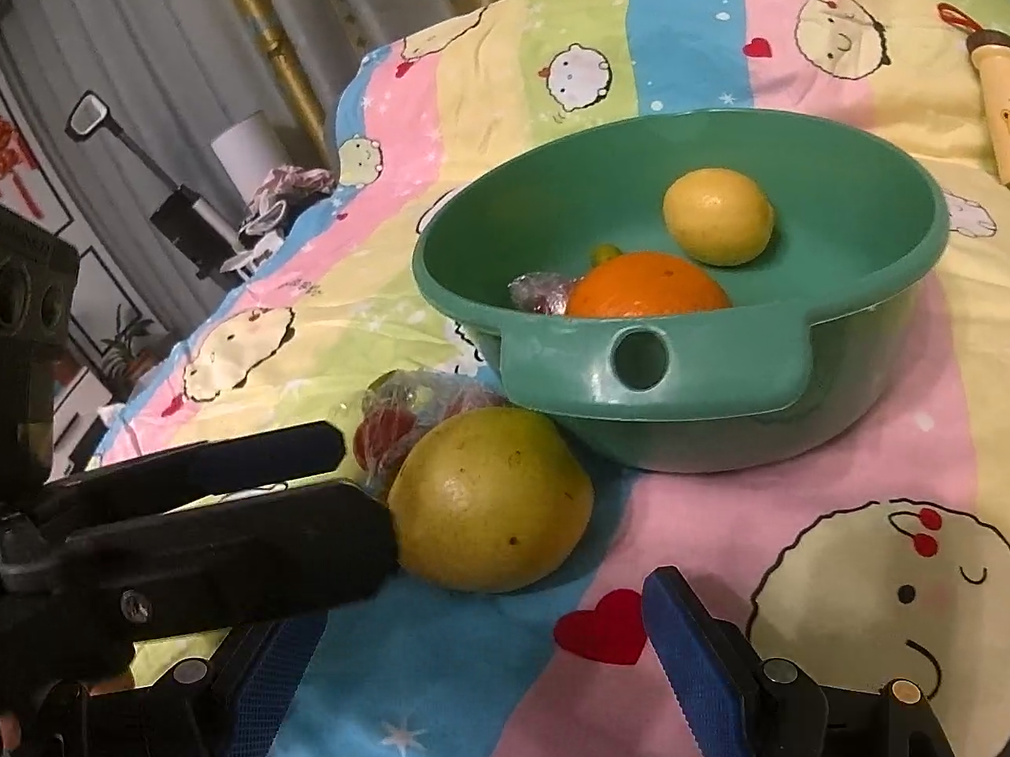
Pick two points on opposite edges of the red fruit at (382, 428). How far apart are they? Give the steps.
True span: about 2.9 cm
Edges: (354, 456), (403, 409)
Span in the image = sqrt((403 - 354)^2 + (456 - 409)^2) = 68 px
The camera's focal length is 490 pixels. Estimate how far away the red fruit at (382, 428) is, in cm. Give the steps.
Depth = focal length * true span / span in the image = 490 * 2.9 / 68 = 20.9 cm
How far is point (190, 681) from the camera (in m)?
0.066
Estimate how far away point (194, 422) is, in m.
0.352
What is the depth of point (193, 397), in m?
0.382
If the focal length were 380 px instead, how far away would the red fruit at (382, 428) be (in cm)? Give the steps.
Depth = focal length * true span / span in the image = 380 * 2.9 / 68 = 16.2 cm
